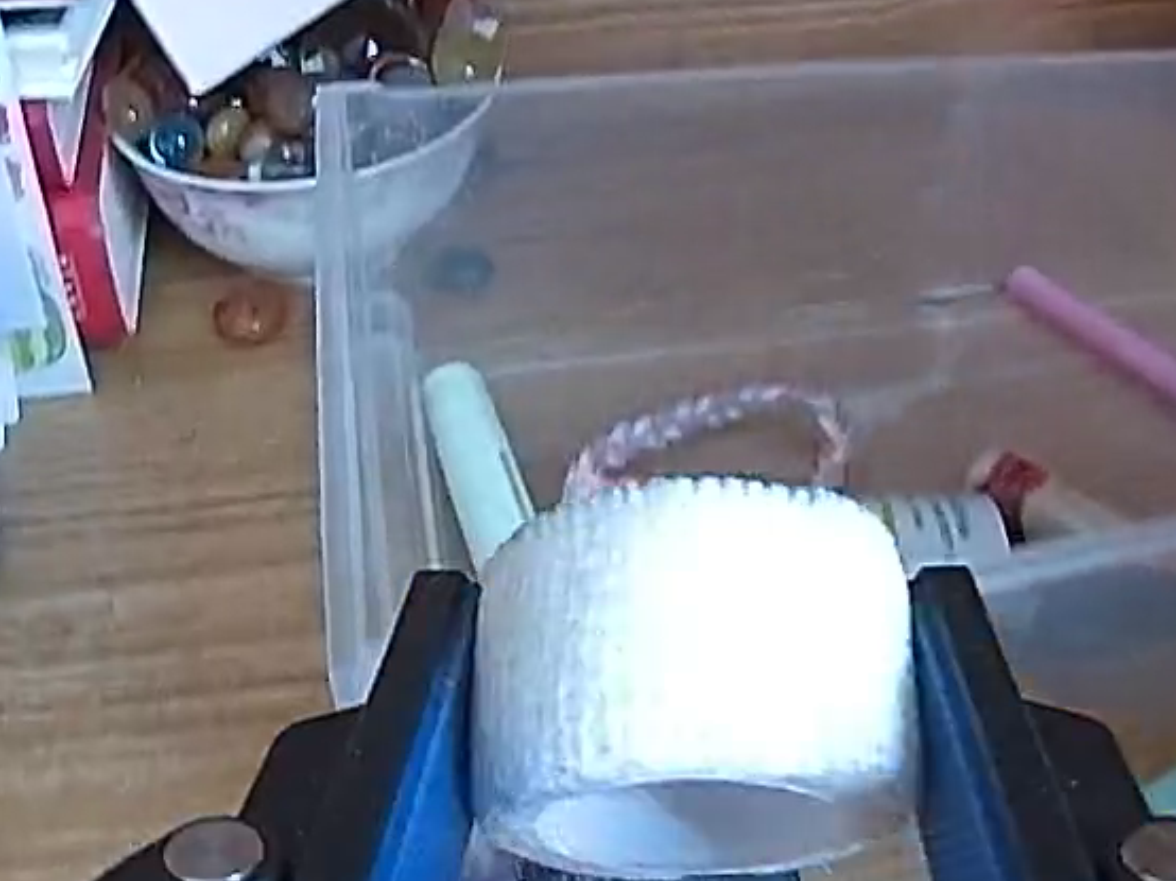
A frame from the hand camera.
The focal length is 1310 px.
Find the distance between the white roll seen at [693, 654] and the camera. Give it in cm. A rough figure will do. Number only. 10
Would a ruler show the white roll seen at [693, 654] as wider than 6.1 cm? no
